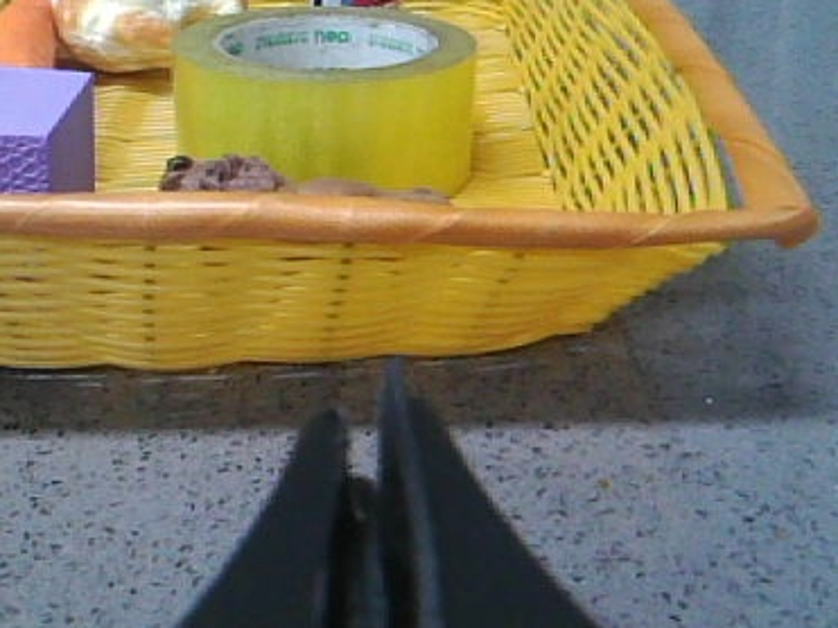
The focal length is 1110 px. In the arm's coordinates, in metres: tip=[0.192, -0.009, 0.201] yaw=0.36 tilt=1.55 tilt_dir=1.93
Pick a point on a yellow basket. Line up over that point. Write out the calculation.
Yellow basket: pixel (315, 272)
Going straight down, the gripper lands: below the picture
Offset right in the picture ≈ -0.014 m
Offset up in the picture ≈ 0.138 m
Picture right, in the arm's axes = (cos(yaw), sin(yaw)) = (cos(0.36), sin(0.36)) = (0.936, 0.352)
Picture up, in the arm's axes = (-sin(yaw), cos(yaw)) = (-0.352, 0.936)
Move = offset right × picture right + offset up × picture up = -0.014 × (0.936, 0.352) + 0.138 × (-0.352, 0.936) = (-0.062, 0.124) m
Goal = tip + move = (0.192, -0.009) + (-0.062, 0.124) = (0.130, 0.115) m
Length of the move = √((-0.062)² + 0.124²) = 0.139 m
Lined up before moving (within 0.02 m)? 0.139 ≥ 0.02, so no
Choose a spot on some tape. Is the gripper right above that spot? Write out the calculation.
Tape: pixel (326, 93)
Going straight down, the gripper lands: below the picture
Offset right in the picture ≈ -0.014 m
Offset up in the picture ≈ 0.247 m
Picture right, in the arm's axes = (cos(yaw), sin(yaw)) = (cos(0.36), sin(0.36)) = (0.936, 0.352)
Picture up, in the arm's axes = (-sin(yaw), cos(yaw)) = (-0.352, 0.936)
Move = offset right × picture right + offset up × picture up = -0.014 × (0.936, 0.352) + 0.247 × (-0.352, 0.936) = (-0.100, 0.226) m
Goal = tip + move = (0.192, -0.009) + (-0.100, 0.226) = (0.092, 0.217) m
Length of the move = √((-0.100)² + 0.226²) = 0.247 m
Lined up (within 0.02 m)? 0.247 ≥ 0.02, so no
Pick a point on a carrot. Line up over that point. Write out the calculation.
Carrot: pixel (23, 32)
Going straight down, the gripper lands: below the picture
Offset right in the picture ≈ -0.139 m
Offset up in the picture ≈ 0.343 m
Picture right, in the arm's axes = (cos(yaw), sin(yaw)) = (cos(0.36), sin(0.36)) = (0.936, 0.352)
Picture up, in the arm's axes = (-sin(yaw), cos(yaw)) = (-0.352, 0.936)
Move = offset right × picture right + offset up × picture up = -0.139 × (0.936, 0.352) + 0.343 × (-0.352, 0.936) = (-0.251, 0.272) m
Goal = tip + move = (0.192, -0.009) + (-0.251, 0.272) = (-0.059, 0.263) m
Length of the move = √((-0.251)² + 0.272²) = 0.370 m
Lined up before moving (within 0.02 m)? 0.370 ≥ 0.02, so no
